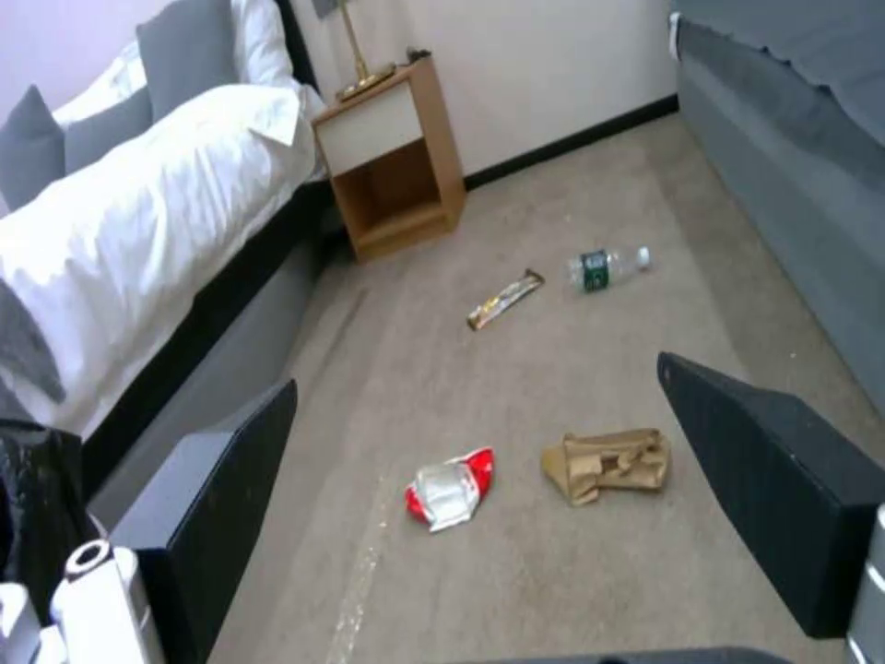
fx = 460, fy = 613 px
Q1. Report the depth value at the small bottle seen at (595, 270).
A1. roughly 100.2 centimeters

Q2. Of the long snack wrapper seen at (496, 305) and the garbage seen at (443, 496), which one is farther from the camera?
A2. the long snack wrapper

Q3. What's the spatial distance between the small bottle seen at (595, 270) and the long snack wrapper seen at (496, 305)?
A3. roughly 25.2 centimeters

